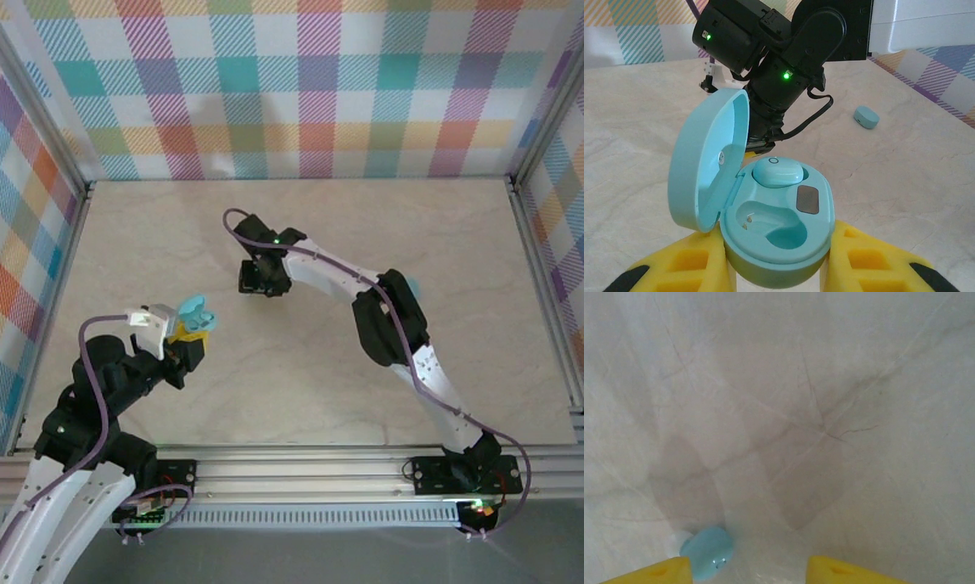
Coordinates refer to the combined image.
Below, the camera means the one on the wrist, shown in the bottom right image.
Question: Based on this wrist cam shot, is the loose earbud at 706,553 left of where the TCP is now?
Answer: yes

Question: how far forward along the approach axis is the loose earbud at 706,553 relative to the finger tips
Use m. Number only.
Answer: 0.007

